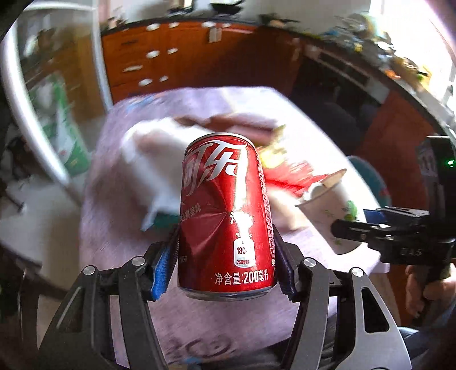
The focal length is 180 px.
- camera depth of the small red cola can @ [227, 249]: 8.0 centimetres
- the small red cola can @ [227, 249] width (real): 5.2 centimetres
